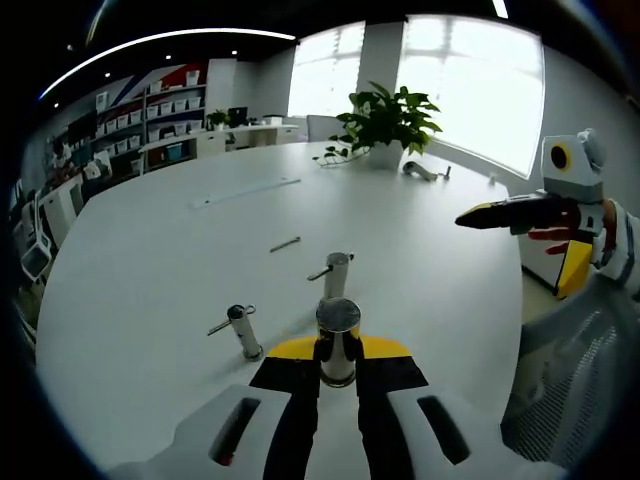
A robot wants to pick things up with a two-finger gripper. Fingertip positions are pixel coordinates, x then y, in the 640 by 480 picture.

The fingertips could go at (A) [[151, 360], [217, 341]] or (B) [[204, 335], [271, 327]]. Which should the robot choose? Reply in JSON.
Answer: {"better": "B", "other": "finger_hits_object"}

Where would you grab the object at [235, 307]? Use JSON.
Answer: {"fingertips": [[201, 351], [272, 319]]}

